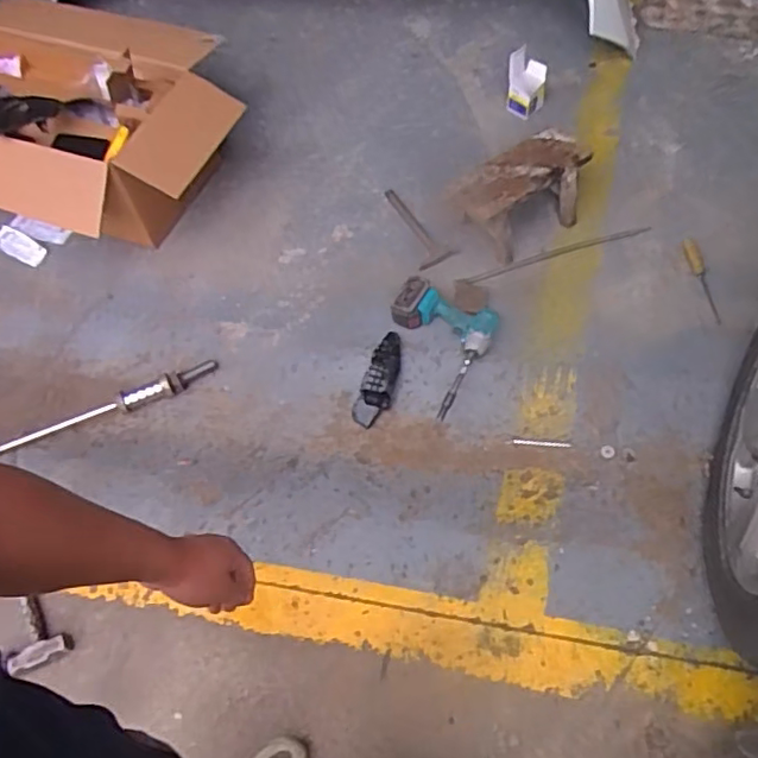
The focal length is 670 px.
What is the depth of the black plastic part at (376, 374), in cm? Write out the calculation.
Endpoints: (398, 333), (364, 428)
Real size ≈ 24.3 cm
Size in pixels = √((398 − 364)² + (428 − 333)²) = 101 px
Distance = focal length × real size / size in pixels = 670 × 24.3 / 101 = 161.2 cm
